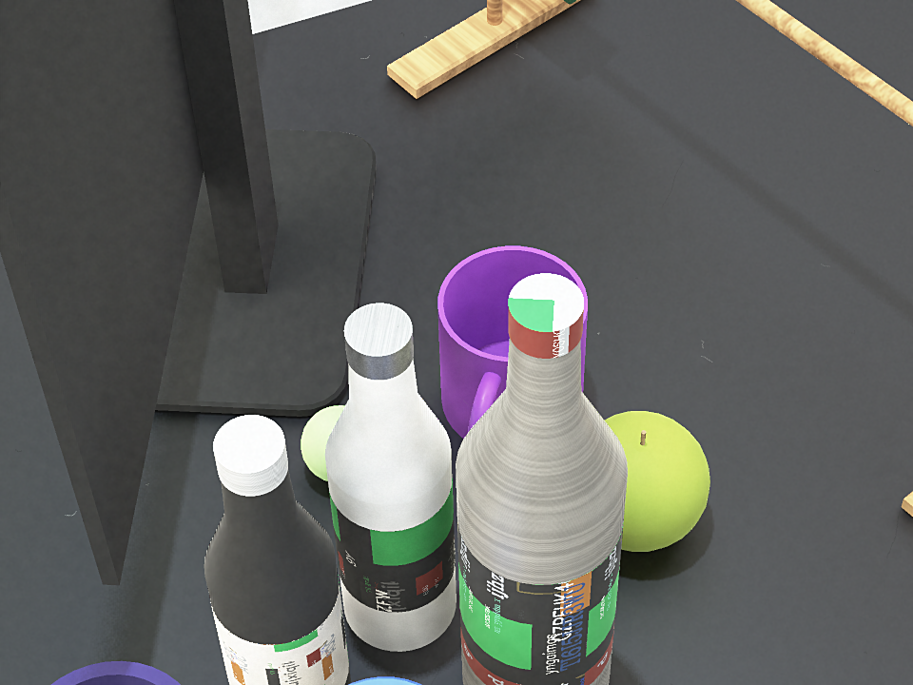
Measured point to point, the surface at column 632, row 422 and the surface at column 508, row 481 are 0.21 metres apart.
The distance between the camera and the bottle at column 540, row 509 comes out to 0.83 metres.
Of the surface at column 93, row 449 and the surface at column 266, row 89, the one in front from the camera's view is the surface at column 93, row 449.
The monitor at column 123, row 226 has a depth from the camera of 0.89 metres.
